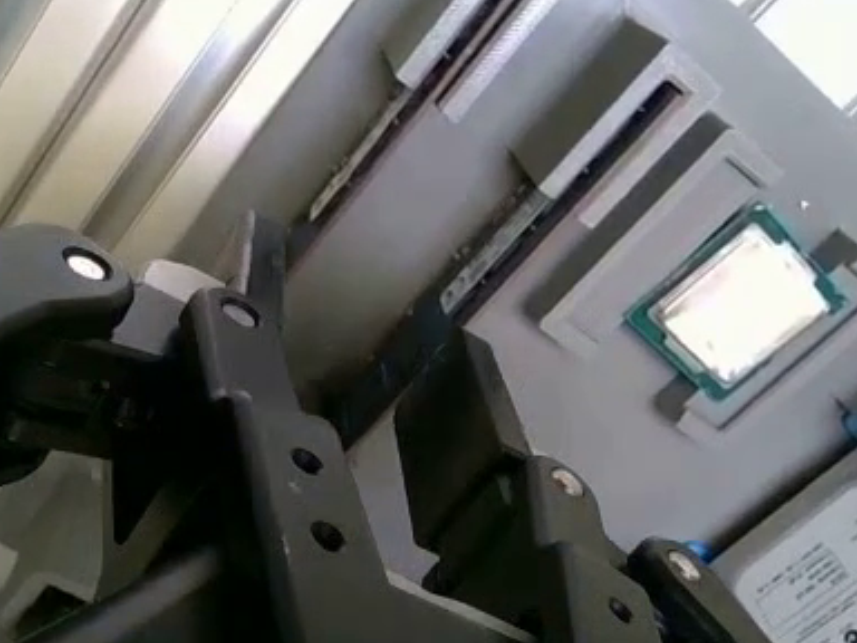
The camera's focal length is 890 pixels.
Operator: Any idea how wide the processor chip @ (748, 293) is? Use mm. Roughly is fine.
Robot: About 36 mm
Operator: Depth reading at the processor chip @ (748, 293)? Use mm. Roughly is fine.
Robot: About 195 mm
